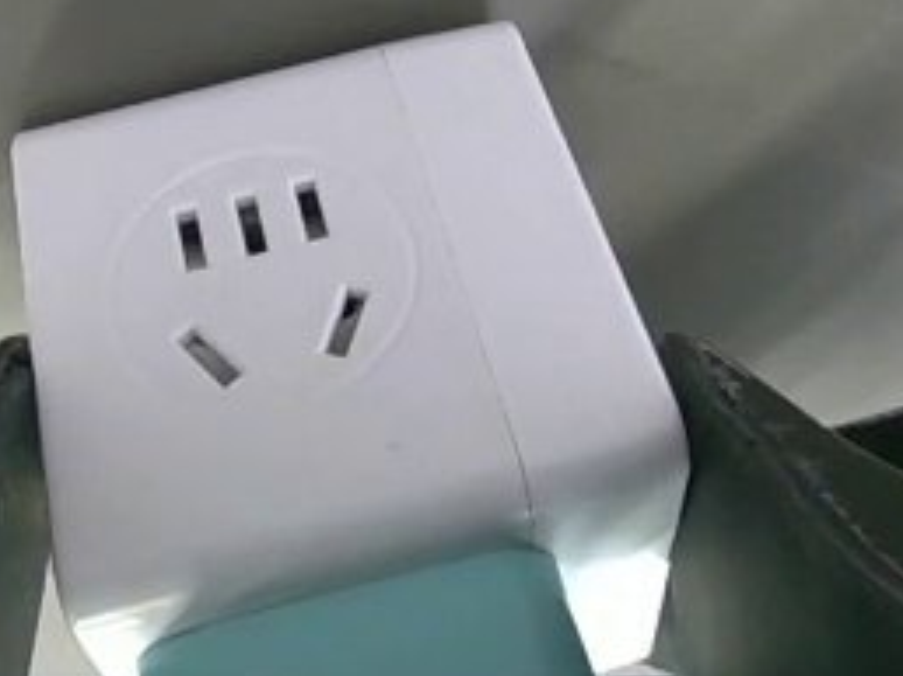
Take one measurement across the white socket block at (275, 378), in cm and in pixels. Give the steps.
Physical size ~ 5.7 cm
Opposite edges: (41, 404), (647, 337)
Size in the image = sqrt((647 - 41)**2 + (404 - 337)**2) = 610 px
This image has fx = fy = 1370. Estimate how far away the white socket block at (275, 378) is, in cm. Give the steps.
Depth = focal length * physical size / size in the image = 1370 * 5.7 / 610 = 12.8 cm
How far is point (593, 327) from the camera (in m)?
0.129
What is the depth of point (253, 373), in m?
0.128
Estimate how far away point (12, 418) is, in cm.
12.5
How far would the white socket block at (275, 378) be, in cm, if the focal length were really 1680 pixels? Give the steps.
Depth = focal length * physical size / size in the image = 1680 * 5.7 / 610 = 15.7 cm
